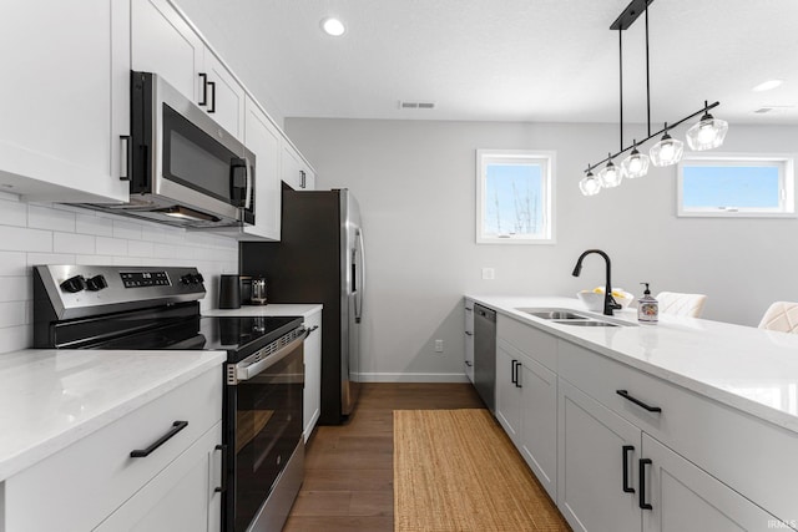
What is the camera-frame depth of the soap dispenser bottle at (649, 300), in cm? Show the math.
Opposite edges: (648, 283), (648, 322)
Physical size across the line of sight ≈ 19.6 cm
Size in pixels = 322 − 283 = 39 px
Focal length ≈ 360 px
Depth = focal length × physical size ÷ size in pixels = 360 × 19.6 ÷ 39 = 180.9 cm
